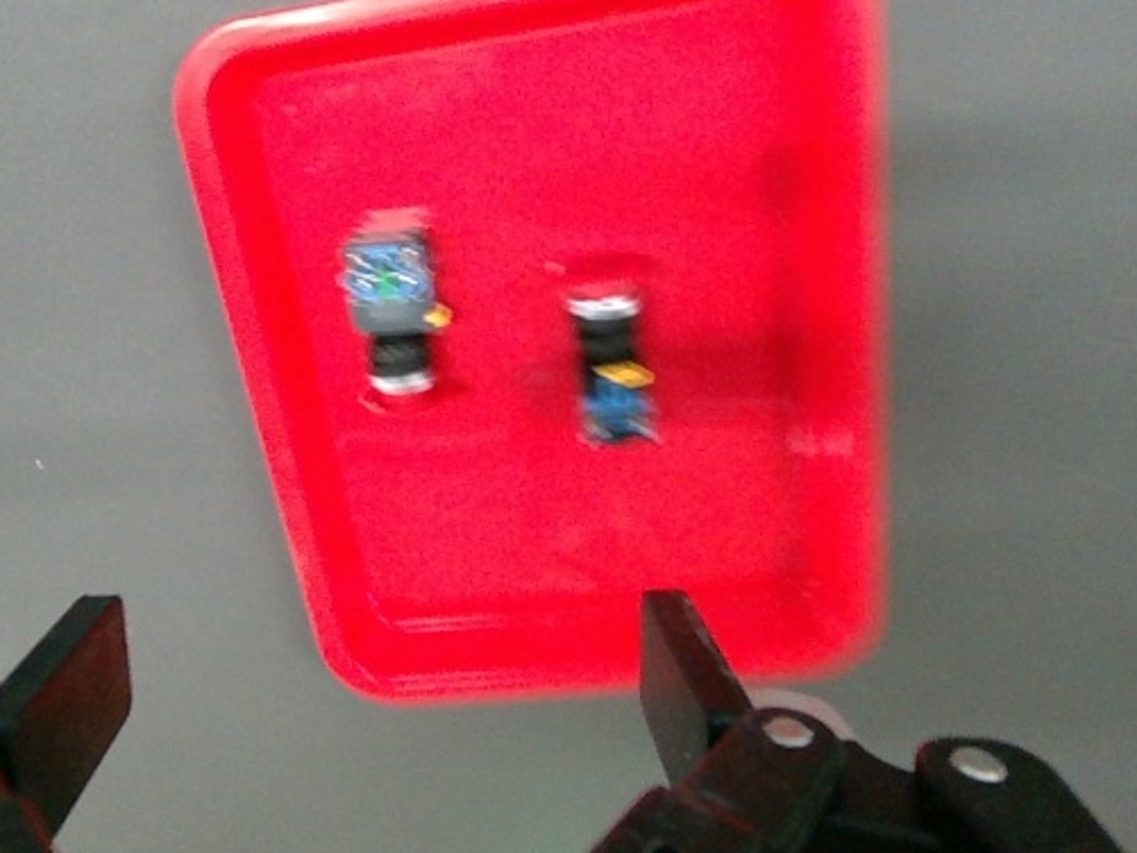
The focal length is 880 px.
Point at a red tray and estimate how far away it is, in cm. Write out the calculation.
Pixel: (650, 116)
Edge pixels: (235, 339), (880, 291)
Apparent size = √((880 − 235)² + (339 − 291)²) = 647 px
Actual size ≈ 26.8 cm
Depth = focal length × actual size ÷ apparent size = 880 × 26.8 ÷ 647 = 36.5 cm
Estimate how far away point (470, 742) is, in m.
0.486
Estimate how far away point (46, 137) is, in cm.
38.5
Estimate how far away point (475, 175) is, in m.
0.374
